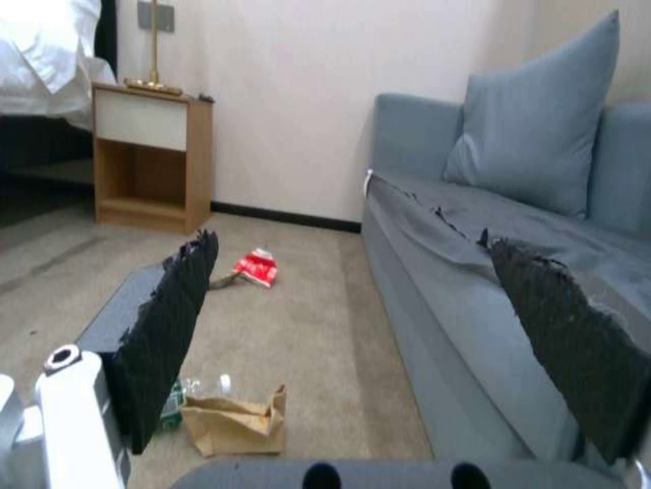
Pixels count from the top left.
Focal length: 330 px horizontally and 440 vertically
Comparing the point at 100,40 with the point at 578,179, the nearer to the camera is the point at 578,179.
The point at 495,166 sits 1.27 m from the camera.
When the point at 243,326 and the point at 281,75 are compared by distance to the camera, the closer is the point at 243,326.
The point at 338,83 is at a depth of 1.70 m.
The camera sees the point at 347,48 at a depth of 1.67 m.
